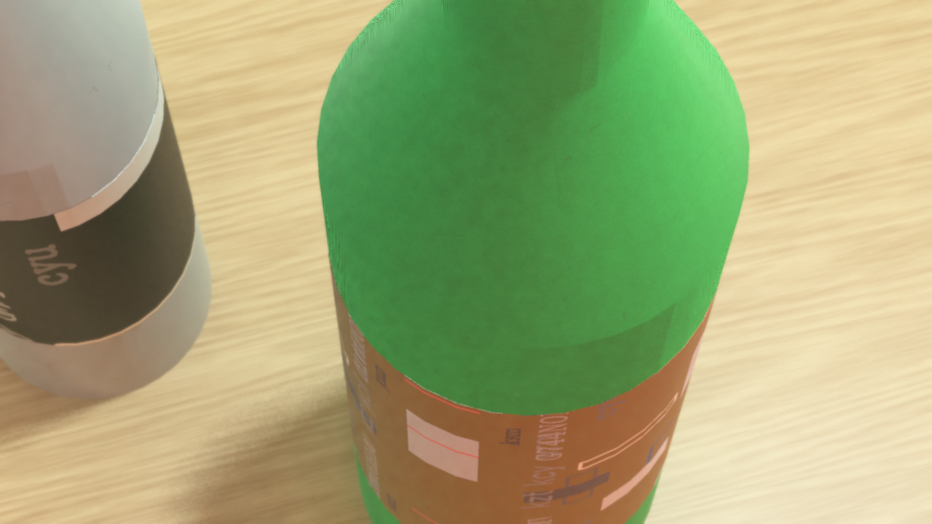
Determine whether the spot at (314, 200) is located at a distance greater than 30 centimetres from the camera. Yes or no? Answer: Yes
Camera-to-spot at (226, 257) range? In cm, please. Number only. Answer: 58.2
Camera-wise, the spot at (95, 73) or the spot at (493, 97), which is closer? Answer: spot at (493, 97)
Calculate the distance from the spot at (5, 124) to the spot at (314, 200). In cm, please. Number only. Answer: 16.6
Estimate the camera's range to the spot at (173, 96). In cm, please. Number only. Answer: 60.0
Check whether the distance from the camera to the spot at (5, 124) is below 20 centimetres. Yes or no? Answer: No
